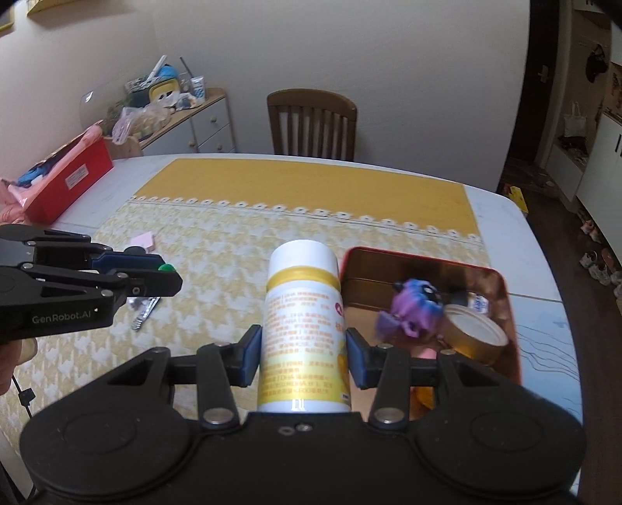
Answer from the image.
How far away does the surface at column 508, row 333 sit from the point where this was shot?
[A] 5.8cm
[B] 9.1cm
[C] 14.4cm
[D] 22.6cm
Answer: [D] 22.6cm
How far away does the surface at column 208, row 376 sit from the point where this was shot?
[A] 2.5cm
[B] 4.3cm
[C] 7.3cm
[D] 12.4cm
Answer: [C] 7.3cm
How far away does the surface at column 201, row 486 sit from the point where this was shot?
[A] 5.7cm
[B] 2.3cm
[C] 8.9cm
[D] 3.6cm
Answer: [D] 3.6cm
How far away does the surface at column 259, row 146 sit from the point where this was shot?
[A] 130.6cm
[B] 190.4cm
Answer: [A] 130.6cm
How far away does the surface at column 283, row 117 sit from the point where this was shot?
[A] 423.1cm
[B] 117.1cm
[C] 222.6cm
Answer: [B] 117.1cm
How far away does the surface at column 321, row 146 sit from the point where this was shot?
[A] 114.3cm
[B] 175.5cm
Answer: [A] 114.3cm
